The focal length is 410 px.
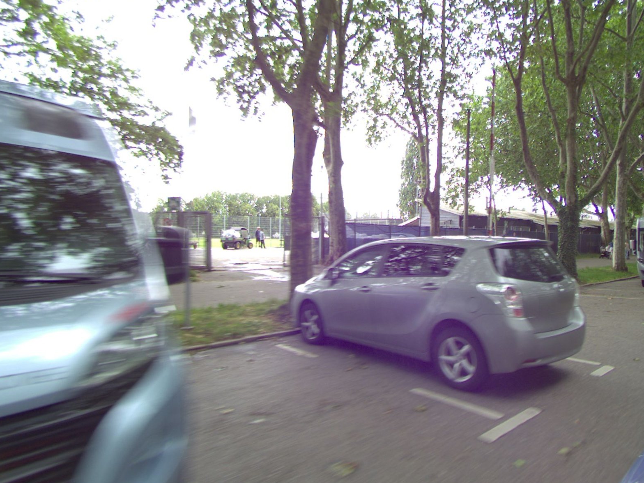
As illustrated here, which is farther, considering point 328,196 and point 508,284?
point 328,196

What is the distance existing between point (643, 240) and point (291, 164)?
14.9m

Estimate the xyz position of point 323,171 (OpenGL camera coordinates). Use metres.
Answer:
(0.07, 3.17, -19.11)

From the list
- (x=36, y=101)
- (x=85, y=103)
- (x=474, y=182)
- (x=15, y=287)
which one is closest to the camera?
(x=15, y=287)

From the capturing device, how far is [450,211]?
1387 inches

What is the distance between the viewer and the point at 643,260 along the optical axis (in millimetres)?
14945

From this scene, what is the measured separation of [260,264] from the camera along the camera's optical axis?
738 inches

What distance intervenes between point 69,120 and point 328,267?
3.82m

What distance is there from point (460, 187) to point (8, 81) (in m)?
30.3

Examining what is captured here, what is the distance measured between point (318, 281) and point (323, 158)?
516 inches

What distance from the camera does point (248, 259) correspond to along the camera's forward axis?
22493 millimetres

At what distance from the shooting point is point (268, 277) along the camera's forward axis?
1390 cm

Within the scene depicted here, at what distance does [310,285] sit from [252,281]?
6.93 m

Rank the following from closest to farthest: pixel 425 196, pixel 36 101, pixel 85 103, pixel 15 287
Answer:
1. pixel 15 287
2. pixel 36 101
3. pixel 85 103
4. pixel 425 196

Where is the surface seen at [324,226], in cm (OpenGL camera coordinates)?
(15, 66, -1907)

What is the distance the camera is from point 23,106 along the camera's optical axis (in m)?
2.65

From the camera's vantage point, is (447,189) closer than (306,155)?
No

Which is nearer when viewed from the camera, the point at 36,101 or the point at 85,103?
the point at 36,101

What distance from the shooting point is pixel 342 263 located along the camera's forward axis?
6043 mm

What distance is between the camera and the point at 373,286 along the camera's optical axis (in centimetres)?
536

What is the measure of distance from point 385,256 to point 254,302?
4698mm

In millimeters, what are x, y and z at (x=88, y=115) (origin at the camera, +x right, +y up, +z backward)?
(-1671, 875, -2994)

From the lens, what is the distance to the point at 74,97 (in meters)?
3.07
